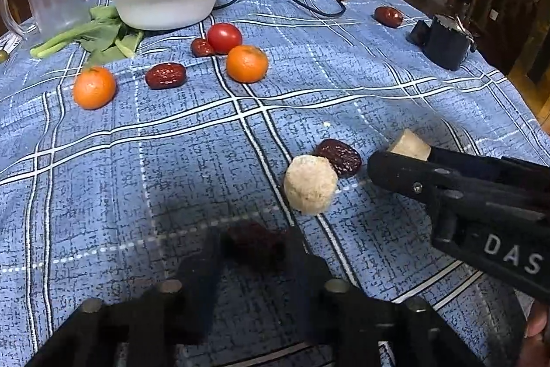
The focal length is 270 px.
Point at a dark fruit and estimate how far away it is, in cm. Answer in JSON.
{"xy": [346, 160], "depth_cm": 14.5}
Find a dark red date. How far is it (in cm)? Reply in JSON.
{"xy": [164, 75], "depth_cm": 18.8}
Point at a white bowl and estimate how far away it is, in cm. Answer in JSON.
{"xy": [183, 6], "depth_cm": 23.0}
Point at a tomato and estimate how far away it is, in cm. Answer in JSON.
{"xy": [222, 36], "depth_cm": 21.6}
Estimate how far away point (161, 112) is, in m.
0.181
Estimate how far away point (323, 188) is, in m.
0.130
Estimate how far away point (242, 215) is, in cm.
13.6
